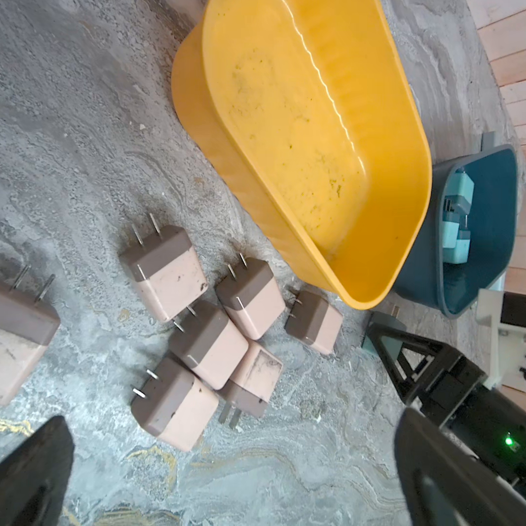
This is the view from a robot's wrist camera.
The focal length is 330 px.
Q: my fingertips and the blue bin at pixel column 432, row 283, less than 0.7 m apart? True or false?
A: true
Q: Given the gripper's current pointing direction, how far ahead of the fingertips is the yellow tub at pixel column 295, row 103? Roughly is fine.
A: 24 cm
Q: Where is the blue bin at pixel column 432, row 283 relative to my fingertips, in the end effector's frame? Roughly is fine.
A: 21 cm right; 11 cm down; 23 cm forward
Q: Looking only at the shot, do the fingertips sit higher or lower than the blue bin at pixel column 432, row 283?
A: lower
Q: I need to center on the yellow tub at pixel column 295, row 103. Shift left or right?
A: right
